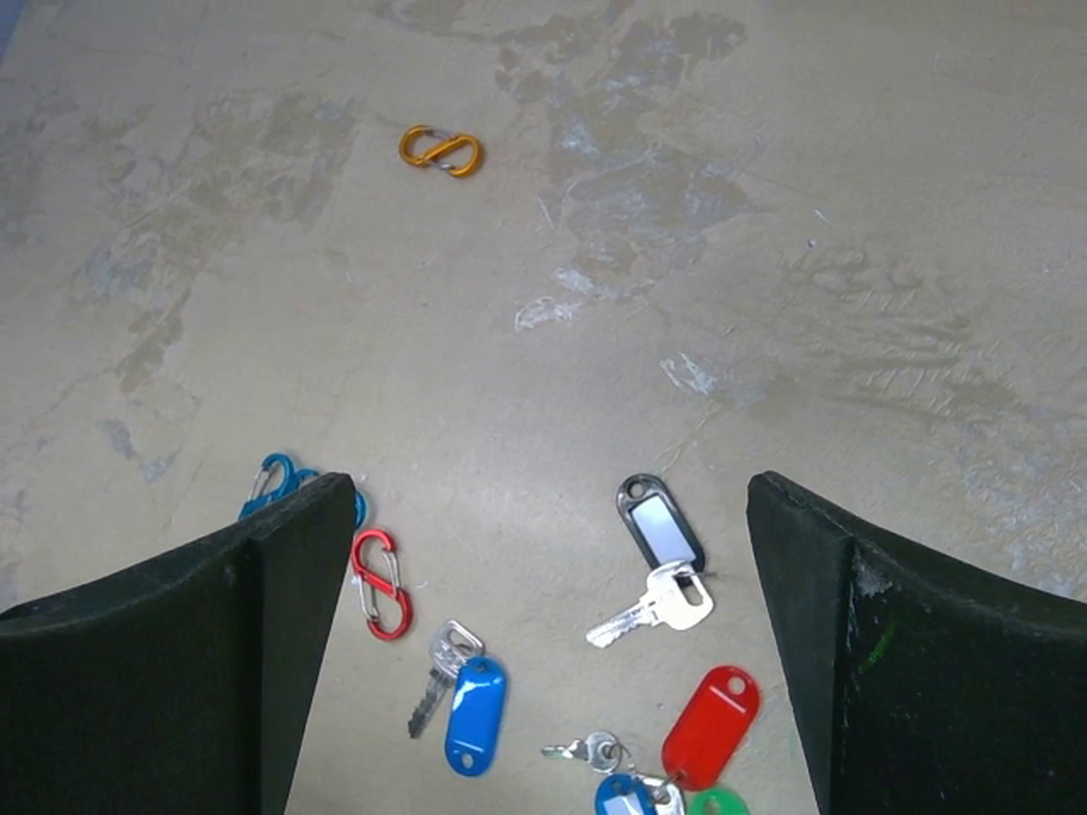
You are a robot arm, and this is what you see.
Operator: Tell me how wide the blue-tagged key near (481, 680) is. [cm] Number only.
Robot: 2
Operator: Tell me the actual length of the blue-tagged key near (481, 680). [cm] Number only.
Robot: 5
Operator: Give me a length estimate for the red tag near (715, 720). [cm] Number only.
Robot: 5
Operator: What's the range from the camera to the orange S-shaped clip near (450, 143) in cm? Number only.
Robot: 35
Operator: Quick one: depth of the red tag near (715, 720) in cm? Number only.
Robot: 24
